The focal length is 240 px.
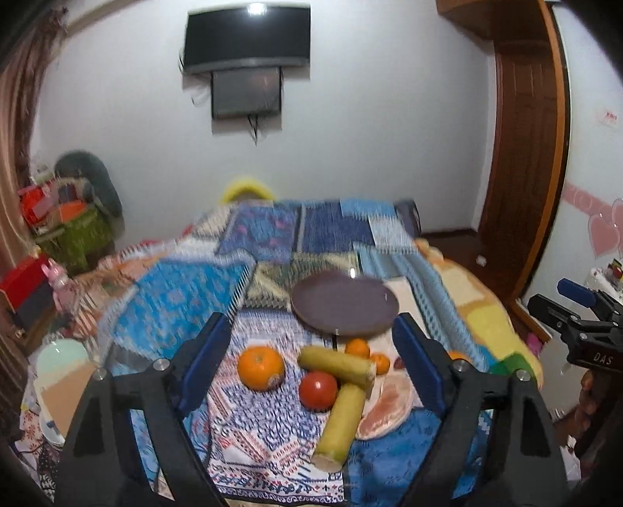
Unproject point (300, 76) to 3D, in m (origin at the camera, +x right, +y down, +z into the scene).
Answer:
(-0.067, -1.047, 1.145)

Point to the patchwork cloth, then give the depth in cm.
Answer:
[272, 230], 66.5 cm

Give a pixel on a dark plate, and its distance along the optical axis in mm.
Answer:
[345,304], 429 mm

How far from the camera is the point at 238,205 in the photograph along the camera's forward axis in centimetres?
73.2

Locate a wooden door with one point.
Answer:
[523,155]

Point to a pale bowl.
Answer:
(61, 357)

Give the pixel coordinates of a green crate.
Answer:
(77, 234)

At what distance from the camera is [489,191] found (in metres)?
1.741

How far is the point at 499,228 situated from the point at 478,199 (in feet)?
1.225

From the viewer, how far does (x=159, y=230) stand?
138.0 centimetres

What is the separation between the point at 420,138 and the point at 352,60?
0.746m

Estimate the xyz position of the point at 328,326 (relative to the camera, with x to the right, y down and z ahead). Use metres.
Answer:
(0.026, 0.115, 0.367)

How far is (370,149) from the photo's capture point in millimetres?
1464

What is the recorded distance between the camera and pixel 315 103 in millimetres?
1248

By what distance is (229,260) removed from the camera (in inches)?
20.48

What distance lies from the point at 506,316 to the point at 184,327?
65.7 centimetres

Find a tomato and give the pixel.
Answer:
(318,390)

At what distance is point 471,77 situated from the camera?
128.6cm

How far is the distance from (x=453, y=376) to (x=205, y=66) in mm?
1515

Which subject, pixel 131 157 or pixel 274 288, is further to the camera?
pixel 131 157

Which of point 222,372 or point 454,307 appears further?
point 454,307

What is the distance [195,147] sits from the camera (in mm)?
1211

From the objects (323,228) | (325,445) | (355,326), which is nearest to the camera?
(325,445)
